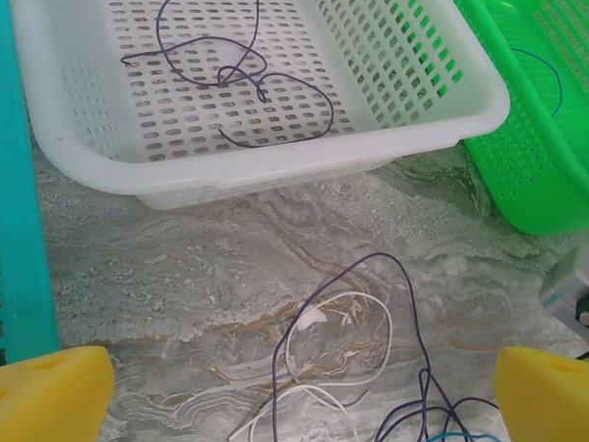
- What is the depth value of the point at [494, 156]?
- Its depth is about 12.7 inches.
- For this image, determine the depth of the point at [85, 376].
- The point at [85, 376] sits about 3.3 inches away.
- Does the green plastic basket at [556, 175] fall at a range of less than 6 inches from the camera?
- No.
